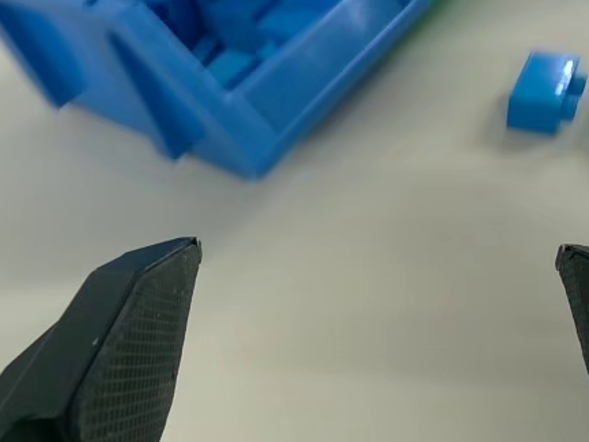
proximity winner the point at (33,70) vs the point at (189,290):
the point at (189,290)
less depth (the point at (173,121) vs the point at (89,313)):
the point at (89,313)
estimated depth of the point at (272,101):
198 millimeters
the point at (267,180) depth value:
214 millimeters
measured distance the point at (182,328) to the point at (272,101):
123 millimeters
distance from the point at (267,180) to the point at (189,290):
121 millimeters
